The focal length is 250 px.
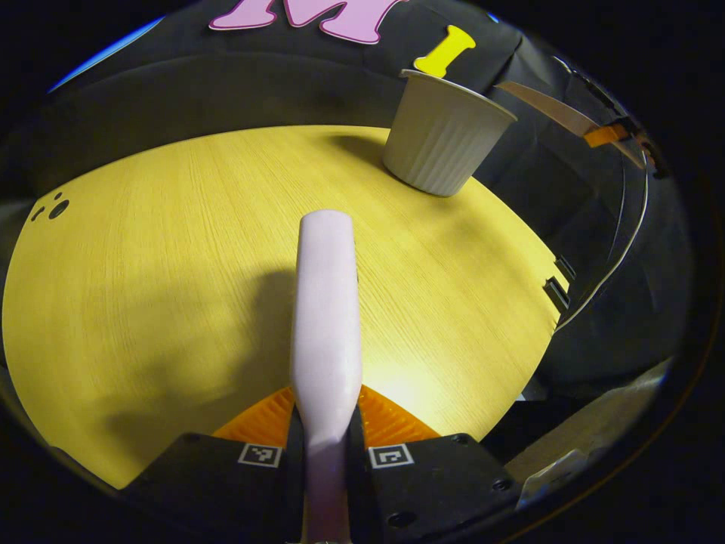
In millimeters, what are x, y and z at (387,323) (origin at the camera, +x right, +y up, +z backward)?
(24, -54, -223)

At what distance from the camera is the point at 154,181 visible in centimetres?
22.6

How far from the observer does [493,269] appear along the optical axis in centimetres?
33.8

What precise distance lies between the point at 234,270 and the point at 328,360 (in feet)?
0.494

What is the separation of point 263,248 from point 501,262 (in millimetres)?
359

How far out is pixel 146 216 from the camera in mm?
193

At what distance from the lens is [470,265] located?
0.321 metres

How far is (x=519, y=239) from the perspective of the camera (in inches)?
17.53

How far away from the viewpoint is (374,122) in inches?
21.26

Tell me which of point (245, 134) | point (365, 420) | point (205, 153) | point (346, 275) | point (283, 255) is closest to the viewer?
point (365, 420)

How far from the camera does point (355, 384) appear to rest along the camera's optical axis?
0.102 metres

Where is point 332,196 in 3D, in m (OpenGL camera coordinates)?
(-0.037, 0.115, -0.310)

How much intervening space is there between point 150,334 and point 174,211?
0.550ft

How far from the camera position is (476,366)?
228 millimetres

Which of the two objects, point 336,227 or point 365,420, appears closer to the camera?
point 365,420

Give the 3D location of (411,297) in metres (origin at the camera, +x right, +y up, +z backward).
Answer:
(0.053, -0.030, -0.252)

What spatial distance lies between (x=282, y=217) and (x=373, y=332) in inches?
6.86

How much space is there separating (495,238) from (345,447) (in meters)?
0.437

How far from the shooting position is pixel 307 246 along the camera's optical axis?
135mm

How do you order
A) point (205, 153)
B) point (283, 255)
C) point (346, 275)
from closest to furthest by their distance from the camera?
1. point (346, 275)
2. point (283, 255)
3. point (205, 153)

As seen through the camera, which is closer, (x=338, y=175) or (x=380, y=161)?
(x=338, y=175)

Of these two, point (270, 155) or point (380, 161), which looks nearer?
point (270, 155)

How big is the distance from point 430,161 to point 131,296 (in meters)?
0.458
